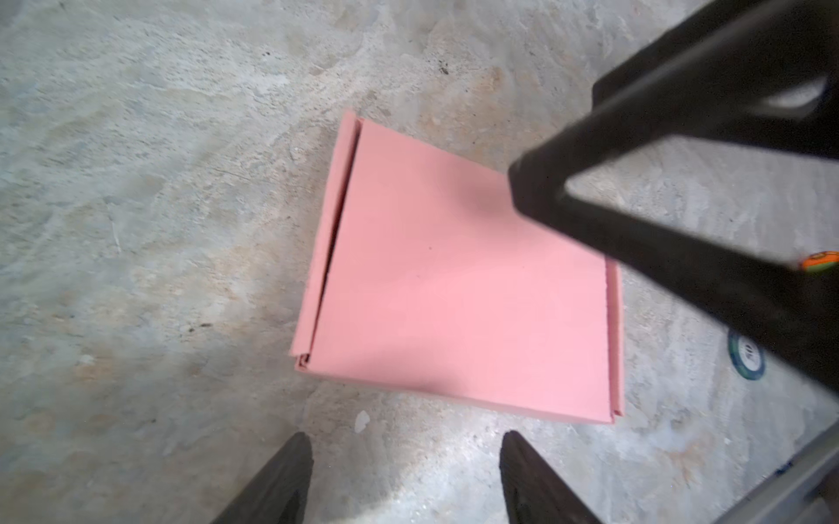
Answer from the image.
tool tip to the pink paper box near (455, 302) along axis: 45 mm
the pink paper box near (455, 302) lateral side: Right
